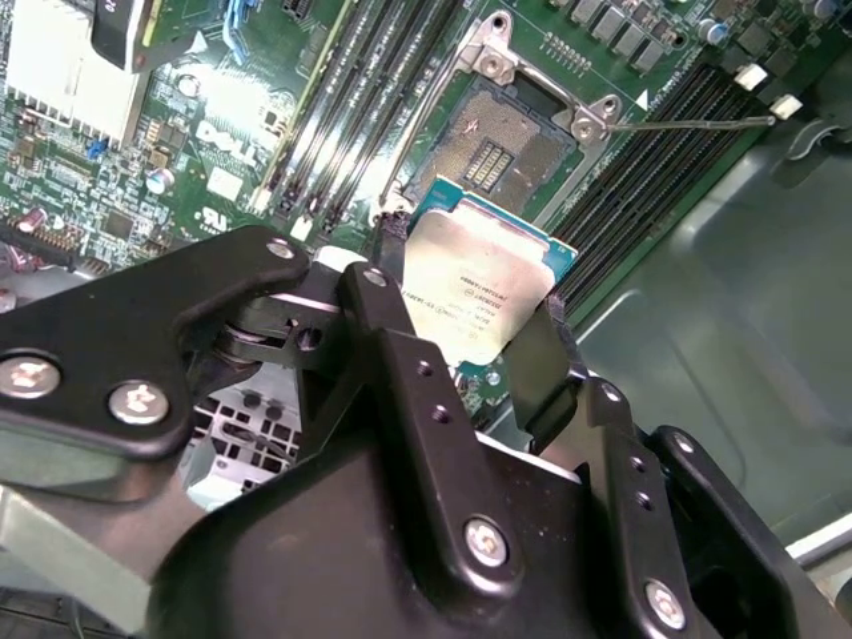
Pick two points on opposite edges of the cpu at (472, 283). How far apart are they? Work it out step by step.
True size ≈ 4.2 cm
Endpoints: (405, 245), (531, 316)
Apparent size = √((531 - 405)² + (316 - 245)²) = 145 px
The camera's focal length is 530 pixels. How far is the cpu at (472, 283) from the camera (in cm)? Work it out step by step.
Depth = focal length × true size / apparent size = 530 × 4.2 / 145 = 15.4 cm
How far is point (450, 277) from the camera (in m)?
0.144
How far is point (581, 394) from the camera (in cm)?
12.3
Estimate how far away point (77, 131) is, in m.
0.219
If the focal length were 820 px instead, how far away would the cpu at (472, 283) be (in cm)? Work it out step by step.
Depth = focal length × true size / apparent size = 820 × 4.2 / 145 = 23.8 cm
